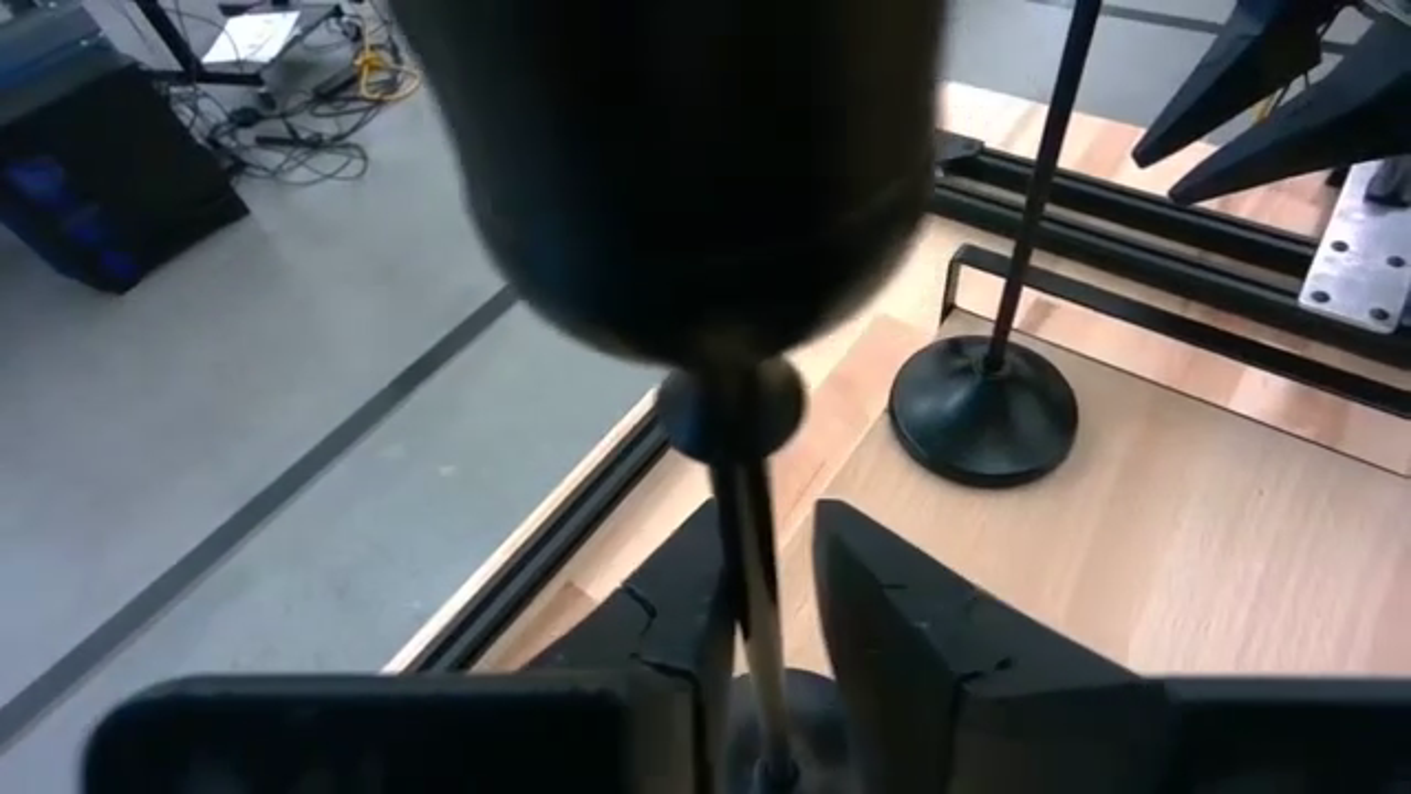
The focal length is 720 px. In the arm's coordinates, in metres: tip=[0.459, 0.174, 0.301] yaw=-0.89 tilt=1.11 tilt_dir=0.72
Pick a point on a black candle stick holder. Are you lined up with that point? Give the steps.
Black candle stick holder: pixel (746, 508)
Where the gripper would land if it went straight down: (788, 761)
Offset right in the image: about -0.004 m
Offset up in the image: about -0.015 m (measured in the arm's xy plane; from this camera angle, the point appears above the landing spot)
Image right, in the arm's axes = (cos(yaw), sin(yaw)) = (cos(-0.89), sin(-0.89)) = (0.629, -0.777)
Image up, in the arm's axes = (-sin(yaw), cos(yaw)) = (0.777, 0.629)
Move = offset right * image right + offset up * image up = -0.004 * (0.629, -0.777) + (-0.015) * (0.777, 0.629) = (-0.014, -0.006) m
New position = tip + move = (0.459, 0.174) + (-0.014, -0.006) = (0.445, 0.168) m
Distance to move = sqrt((-0.014)^2 + (-0.006)^2) = 0.015 m
Lined up (within 0.02 m)? 0.015 < 0.02, so yes
